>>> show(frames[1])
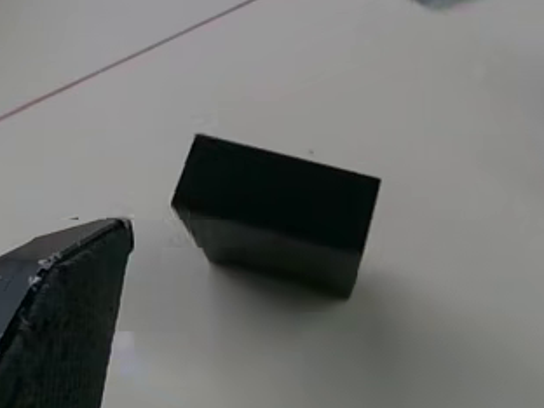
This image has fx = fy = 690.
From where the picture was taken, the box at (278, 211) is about 14.0 cm away.
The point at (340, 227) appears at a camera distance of 13.8 cm.
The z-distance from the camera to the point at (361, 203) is 13.9 cm.
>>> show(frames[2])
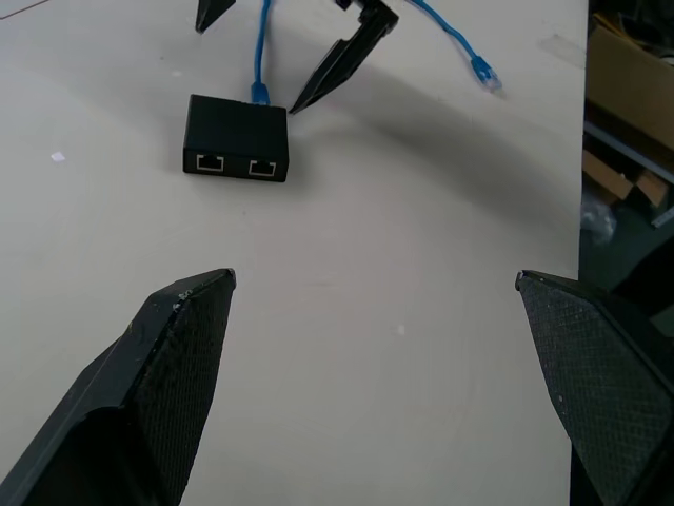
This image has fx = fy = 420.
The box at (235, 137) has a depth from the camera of 20.3 cm.
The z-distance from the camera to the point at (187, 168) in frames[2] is 19.8 cm.
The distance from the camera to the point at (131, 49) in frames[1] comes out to 23.2 cm.
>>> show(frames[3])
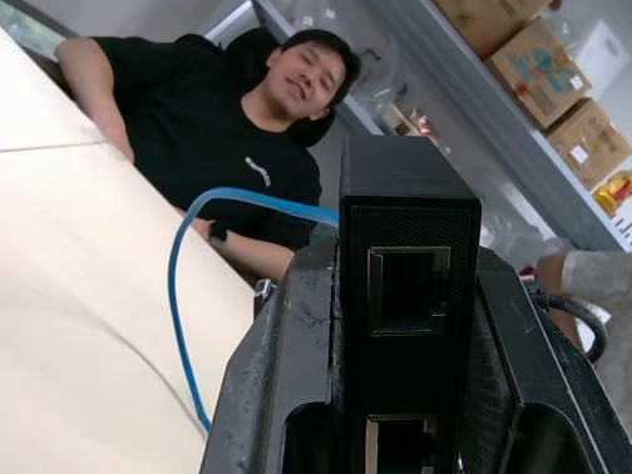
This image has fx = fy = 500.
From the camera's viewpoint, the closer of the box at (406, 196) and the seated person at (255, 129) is the box.
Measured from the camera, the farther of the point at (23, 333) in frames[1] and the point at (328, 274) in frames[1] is the point at (328, 274) in frames[1].
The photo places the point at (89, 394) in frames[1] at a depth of 8.2 cm.
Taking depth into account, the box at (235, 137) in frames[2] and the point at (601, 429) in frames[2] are 18.5 cm apart.
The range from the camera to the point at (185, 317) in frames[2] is 7.2 cm.
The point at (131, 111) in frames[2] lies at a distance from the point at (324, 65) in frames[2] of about 10.5 cm.
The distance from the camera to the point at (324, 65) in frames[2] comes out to 22.9 cm.
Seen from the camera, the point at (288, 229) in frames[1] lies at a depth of 13.8 cm.
